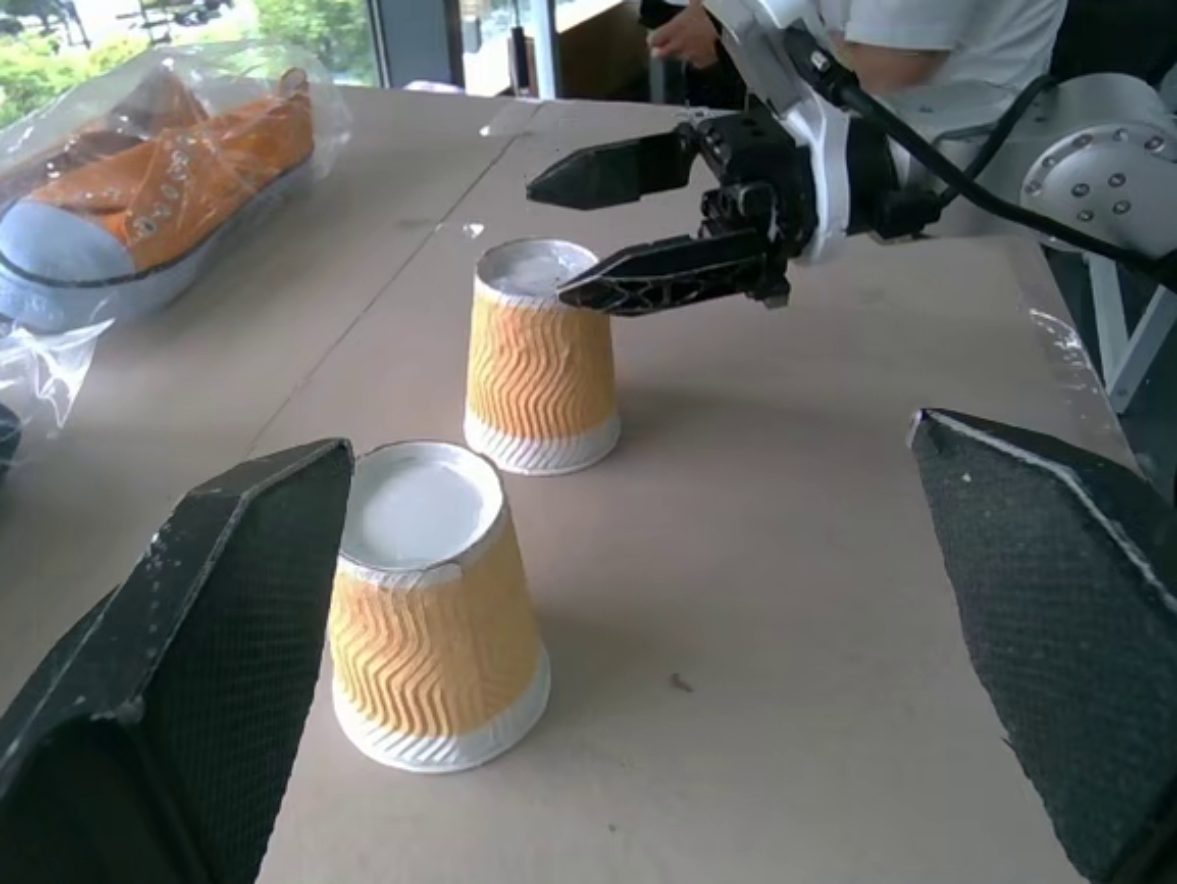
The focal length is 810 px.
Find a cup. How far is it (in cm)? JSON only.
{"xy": [439, 652], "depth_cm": 22.4}
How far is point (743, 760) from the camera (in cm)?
25.2
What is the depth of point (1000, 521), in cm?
8.1
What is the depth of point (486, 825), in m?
0.237
